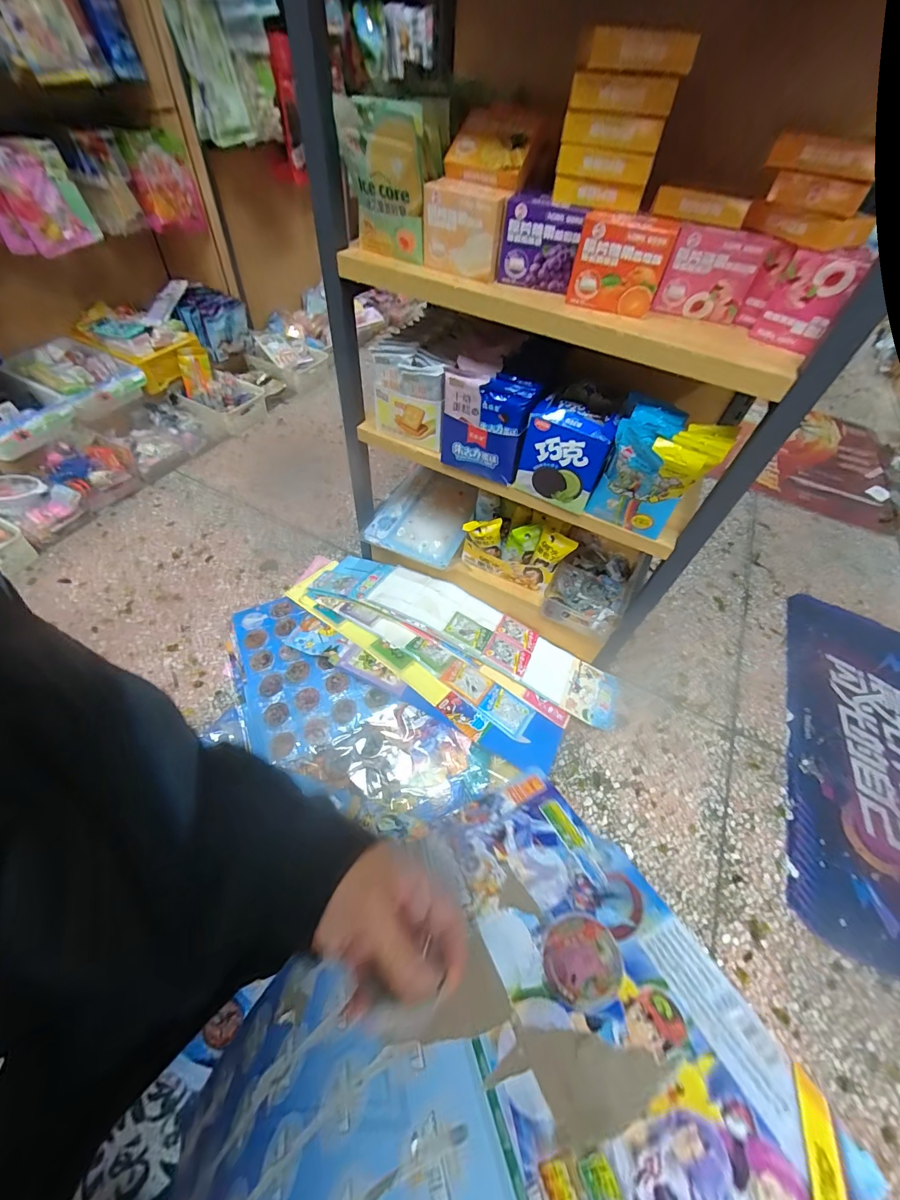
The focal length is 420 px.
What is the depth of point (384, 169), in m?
0.480
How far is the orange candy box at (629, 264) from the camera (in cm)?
46.9
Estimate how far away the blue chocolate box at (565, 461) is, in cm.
62.8
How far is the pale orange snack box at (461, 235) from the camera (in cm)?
50.4
